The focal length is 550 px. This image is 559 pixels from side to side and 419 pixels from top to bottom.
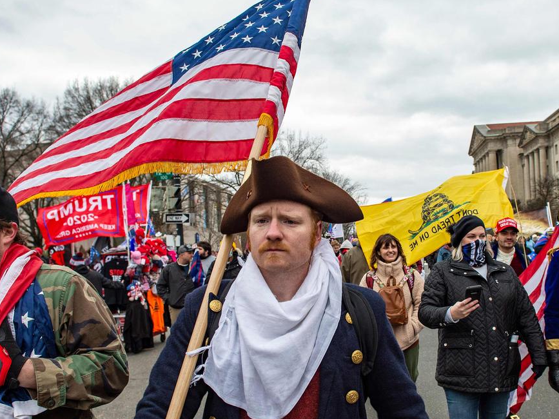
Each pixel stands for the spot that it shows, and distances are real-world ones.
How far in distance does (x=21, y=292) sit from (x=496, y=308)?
3.18 metres

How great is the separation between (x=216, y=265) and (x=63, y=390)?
863 mm

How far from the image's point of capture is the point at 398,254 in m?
5.96

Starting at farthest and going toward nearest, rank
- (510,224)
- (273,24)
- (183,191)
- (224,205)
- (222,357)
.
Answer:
(224,205)
(183,191)
(510,224)
(273,24)
(222,357)

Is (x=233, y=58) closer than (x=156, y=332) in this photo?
Yes

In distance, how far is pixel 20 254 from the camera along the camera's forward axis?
283 centimetres

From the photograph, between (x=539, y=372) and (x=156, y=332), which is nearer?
(x=539, y=372)

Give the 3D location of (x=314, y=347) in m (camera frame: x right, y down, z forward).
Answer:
(0.13, 0.51, 2.04)

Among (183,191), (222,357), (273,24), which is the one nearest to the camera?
(222,357)

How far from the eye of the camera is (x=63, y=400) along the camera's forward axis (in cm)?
245

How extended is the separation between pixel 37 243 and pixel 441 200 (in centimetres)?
4241

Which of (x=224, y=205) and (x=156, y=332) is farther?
(x=224, y=205)

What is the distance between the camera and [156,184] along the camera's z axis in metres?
33.4

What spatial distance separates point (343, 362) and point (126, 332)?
32.1 feet

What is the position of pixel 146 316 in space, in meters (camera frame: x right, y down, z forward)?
(-2.64, 2.15, 11.34)

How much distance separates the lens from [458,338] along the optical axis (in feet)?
13.5

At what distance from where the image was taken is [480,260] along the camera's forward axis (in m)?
4.26

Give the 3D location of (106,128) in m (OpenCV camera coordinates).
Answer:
(-1.33, -0.62, 4.37)

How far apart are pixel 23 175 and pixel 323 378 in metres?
3.33

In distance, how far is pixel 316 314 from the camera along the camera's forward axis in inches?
81.5

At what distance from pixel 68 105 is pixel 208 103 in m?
36.9

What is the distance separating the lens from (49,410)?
2607 millimetres

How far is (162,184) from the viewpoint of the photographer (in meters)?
28.3
